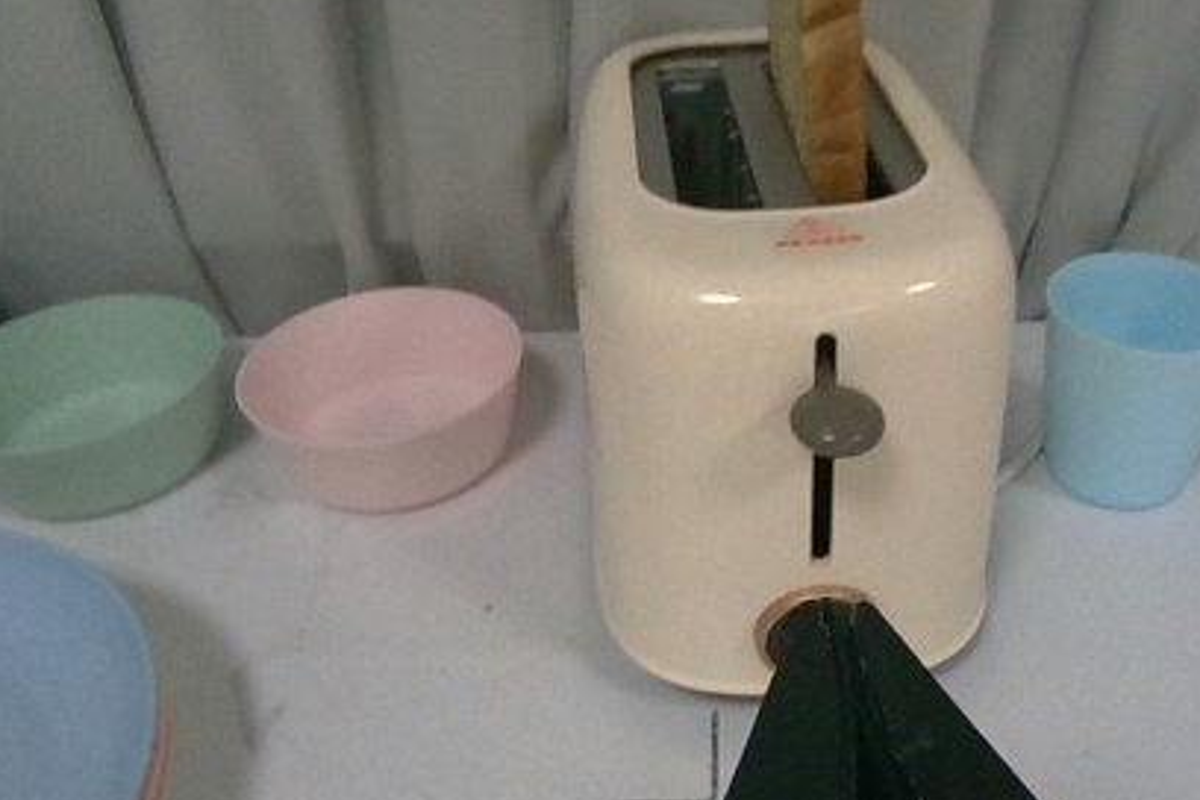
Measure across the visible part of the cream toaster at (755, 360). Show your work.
True size ≈ 12.1 cm
Edge pixels: (585, 372), (1008, 344)
Size in pixels = √((1008 − 585)² + (372 − 344)²) = 424 px
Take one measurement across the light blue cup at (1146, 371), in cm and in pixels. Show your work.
True size ≈ 10.3 cm
Edge pixels: (1142, 508), (1151, 255)
Size in pixels = √((1151 − 1142)² + (508 − 255)²) = 253 px
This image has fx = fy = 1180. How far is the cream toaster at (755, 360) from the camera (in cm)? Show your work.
Distance from the camera = focal length × true size ÷ size in pixels = 1180 × 12.1 ÷ 424 = 33.7 cm
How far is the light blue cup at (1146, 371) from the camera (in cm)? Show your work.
Distance from the camera = focal length × true size ÷ size in pixels = 1180 × 10.3 ÷ 253 = 48.0 cm
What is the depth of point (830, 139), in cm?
36.0
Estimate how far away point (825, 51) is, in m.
0.351
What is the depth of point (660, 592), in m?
0.359
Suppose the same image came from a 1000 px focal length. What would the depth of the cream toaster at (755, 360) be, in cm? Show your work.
Distance from the camera = focal length × true size ÷ size in pixels = 1000 × 12.1 ÷ 424 = 28.5 cm
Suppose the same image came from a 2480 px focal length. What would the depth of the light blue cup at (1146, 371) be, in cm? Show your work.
Distance from the camera = focal length × true size ÷ size in pixels = 2480 × 10.3 ÷ 253 = 101.0 cm
